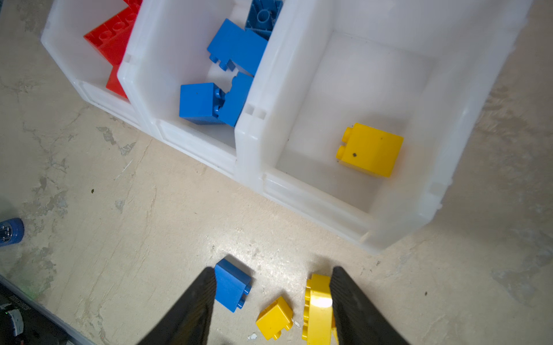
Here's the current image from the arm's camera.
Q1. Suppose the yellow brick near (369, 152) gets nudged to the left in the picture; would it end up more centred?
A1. yes

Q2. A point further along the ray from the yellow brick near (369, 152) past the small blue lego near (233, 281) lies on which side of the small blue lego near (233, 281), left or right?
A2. left

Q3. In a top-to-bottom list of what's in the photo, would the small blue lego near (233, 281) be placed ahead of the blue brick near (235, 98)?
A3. no

